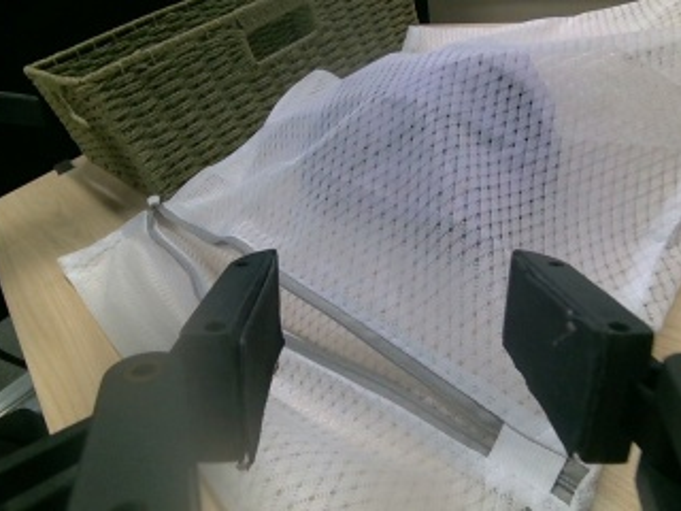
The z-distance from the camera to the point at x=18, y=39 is 102.3 centimetres.
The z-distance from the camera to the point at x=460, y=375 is 20.0 centimetres.
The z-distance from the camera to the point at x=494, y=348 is 20.3 centimetres.
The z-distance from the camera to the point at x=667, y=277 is 20.7 centimetres.
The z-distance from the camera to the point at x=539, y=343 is 8.7 centimetres.
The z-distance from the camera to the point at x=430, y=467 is 17.3 centimetres.
